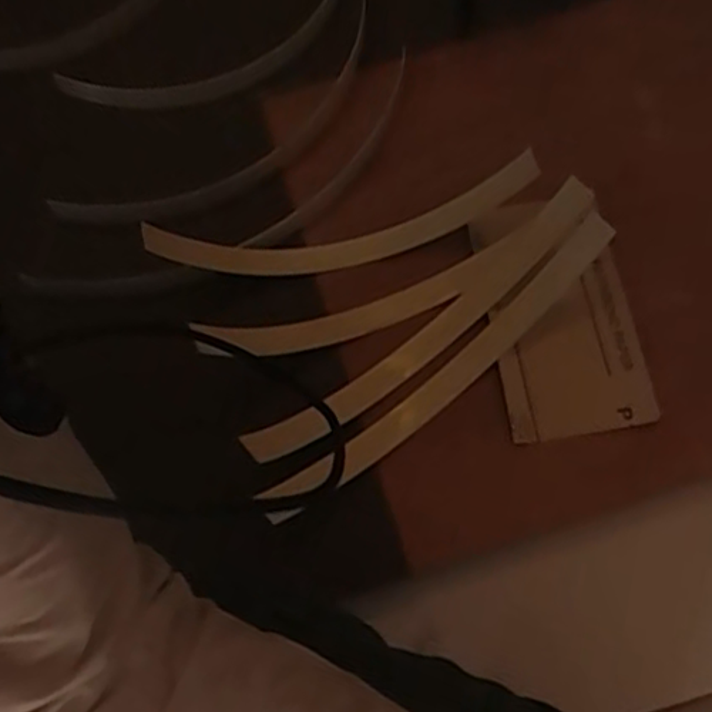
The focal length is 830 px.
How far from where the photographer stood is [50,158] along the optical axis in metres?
0.72

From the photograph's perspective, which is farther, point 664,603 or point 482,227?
point 482,227

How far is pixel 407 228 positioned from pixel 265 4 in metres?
0.56

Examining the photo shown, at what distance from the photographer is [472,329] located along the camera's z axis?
1.955 ft

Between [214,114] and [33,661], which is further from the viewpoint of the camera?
[214,114]

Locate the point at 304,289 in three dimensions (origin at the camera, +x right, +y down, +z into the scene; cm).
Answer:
(-3.8, -4.8, 60.6)

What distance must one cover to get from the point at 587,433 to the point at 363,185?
0.25 meters

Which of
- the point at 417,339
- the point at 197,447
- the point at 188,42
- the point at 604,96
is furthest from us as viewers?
the point at 188,42

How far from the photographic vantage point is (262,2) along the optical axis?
3.371 ft

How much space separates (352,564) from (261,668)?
21.7 cm

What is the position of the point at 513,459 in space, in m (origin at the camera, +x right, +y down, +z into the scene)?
(0.109, 0.071, 0.571)

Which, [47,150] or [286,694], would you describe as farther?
[47,150]

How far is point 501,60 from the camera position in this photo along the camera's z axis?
719 millimetres

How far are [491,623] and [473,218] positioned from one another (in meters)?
0.28

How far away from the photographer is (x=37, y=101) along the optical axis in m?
0.71

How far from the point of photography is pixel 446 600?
0.55m

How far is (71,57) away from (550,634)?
0.58 m

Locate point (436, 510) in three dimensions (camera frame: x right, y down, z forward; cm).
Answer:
(5.5, 10.5, 56.3)

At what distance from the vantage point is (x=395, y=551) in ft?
1.83

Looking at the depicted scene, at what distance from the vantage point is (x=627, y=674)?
1.763 feet

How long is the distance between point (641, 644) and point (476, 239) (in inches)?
11.67

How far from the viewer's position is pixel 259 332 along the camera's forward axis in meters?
0.57

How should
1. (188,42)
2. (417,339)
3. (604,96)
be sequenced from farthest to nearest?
(188,42) → (604,96) → (417,339)
